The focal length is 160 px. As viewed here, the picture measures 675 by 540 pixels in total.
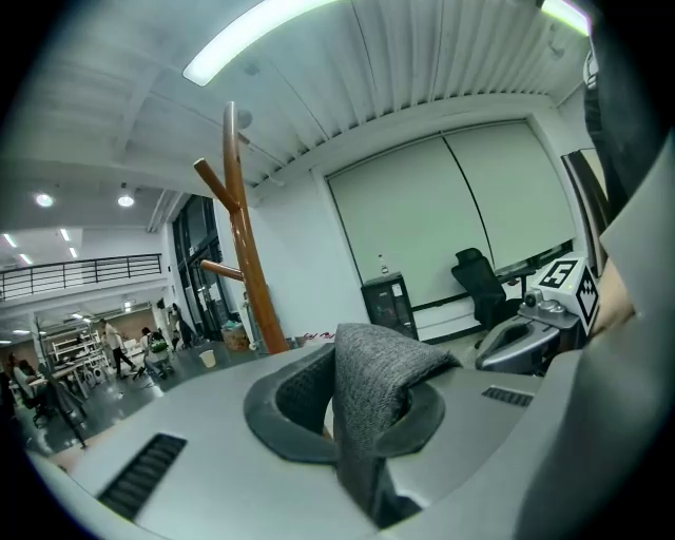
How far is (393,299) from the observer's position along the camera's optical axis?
131.3 cm

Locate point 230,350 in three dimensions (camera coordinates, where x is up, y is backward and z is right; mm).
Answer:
(-1778, -2806, -2298)

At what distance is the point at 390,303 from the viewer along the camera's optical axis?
1.329 metres

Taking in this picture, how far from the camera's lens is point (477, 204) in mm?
1569

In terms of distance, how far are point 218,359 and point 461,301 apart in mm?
4229

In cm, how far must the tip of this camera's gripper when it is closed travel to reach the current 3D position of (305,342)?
233.7

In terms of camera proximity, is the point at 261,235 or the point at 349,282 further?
the point at 261,235

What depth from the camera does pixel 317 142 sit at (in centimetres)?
178.1

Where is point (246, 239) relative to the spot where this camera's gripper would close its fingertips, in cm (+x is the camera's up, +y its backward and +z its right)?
(9.9, -12.9, -15.8)

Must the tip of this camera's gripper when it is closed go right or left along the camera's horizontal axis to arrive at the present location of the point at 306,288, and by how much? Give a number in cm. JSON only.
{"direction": "left", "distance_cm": 45.1}

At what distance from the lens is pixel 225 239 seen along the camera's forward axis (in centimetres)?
276.4

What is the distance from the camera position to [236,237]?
0.233m

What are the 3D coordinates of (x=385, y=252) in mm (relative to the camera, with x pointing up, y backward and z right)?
(201, -2033, 625)

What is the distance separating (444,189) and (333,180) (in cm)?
150.9

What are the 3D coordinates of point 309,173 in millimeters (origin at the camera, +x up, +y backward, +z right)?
(1339, -2044, -400)

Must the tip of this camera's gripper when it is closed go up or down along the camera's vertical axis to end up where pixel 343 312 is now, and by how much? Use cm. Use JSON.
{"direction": "down", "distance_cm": 54.2}

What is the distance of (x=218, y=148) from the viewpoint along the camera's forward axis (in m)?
1.249

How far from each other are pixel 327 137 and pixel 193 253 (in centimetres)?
453.2

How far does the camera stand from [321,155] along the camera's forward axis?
183.4 centimetres

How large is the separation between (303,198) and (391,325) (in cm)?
194.0

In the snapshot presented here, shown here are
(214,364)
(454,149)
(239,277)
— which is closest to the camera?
(239,277)

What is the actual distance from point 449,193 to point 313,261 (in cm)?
200.4

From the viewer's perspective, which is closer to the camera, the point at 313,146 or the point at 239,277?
the point at 239,277

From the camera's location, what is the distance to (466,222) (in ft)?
5.410

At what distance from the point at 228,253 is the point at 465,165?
4.159 m

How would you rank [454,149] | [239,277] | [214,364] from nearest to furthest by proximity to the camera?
[239,277] → [454,149] → [214,364]

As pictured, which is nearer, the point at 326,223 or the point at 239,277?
the point at 239,277
